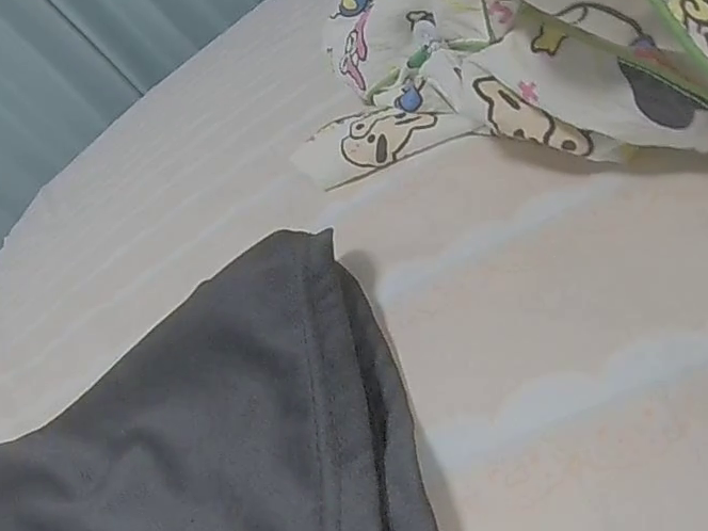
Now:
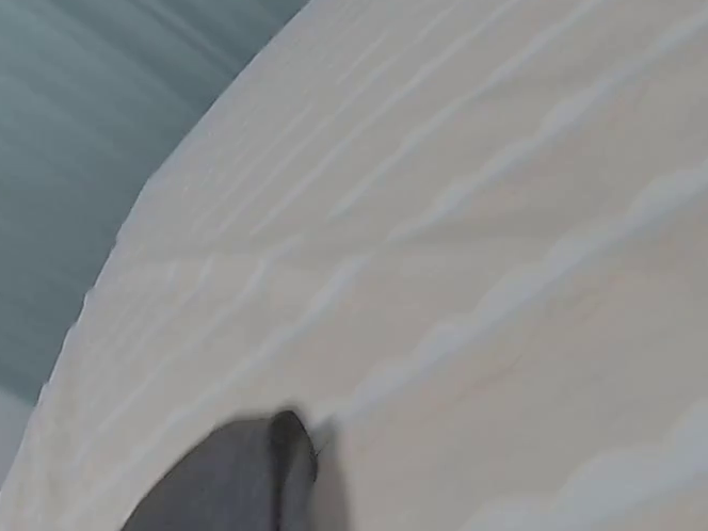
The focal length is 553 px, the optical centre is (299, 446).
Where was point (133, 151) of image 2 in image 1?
[45, 145]
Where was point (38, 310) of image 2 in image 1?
out of view
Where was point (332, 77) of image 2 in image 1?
[118, 195]
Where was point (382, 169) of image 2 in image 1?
[56, 342]
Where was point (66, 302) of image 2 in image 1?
out of view
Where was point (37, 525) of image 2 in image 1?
out of view
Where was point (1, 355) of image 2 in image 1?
out of view
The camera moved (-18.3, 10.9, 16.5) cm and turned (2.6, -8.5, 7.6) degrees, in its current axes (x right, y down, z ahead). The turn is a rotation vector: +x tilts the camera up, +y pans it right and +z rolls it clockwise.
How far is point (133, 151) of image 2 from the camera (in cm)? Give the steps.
Same point in image 1: (45, 145)
Lens distortion: too large to triangulate
Depth ≈ 151.0 cm
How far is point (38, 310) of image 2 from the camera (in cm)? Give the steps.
Same point in image 1: out of view, so can't triangulate
Depth ≈ 195.4 cm
